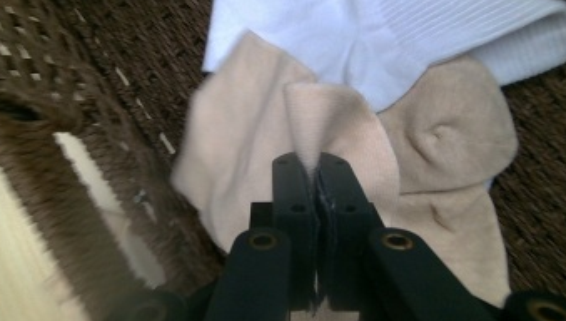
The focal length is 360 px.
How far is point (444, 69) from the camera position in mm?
178

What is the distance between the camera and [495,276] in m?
0.162

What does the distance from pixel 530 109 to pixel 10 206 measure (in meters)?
0.319

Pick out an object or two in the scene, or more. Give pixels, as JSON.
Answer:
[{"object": "beige sock", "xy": [256, 151]}]

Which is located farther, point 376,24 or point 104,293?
point 376,24

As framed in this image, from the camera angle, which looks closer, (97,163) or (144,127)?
(97,163)

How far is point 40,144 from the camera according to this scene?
12.6 centimetres

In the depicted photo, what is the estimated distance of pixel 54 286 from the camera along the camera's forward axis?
225mm

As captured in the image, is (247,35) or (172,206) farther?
(247,35)

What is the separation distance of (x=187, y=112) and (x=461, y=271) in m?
0.167

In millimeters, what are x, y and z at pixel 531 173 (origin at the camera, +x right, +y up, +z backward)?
(130, -7, -192)

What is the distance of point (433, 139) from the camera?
0.559 feet

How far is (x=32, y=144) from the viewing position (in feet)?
0.400

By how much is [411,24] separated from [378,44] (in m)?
0.019

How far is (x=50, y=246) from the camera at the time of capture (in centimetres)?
10.8

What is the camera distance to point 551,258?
18.7 centimetres

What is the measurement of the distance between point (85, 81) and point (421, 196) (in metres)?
0.172

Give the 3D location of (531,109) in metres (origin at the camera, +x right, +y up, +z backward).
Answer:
(0.133, 0.027, -0.196)
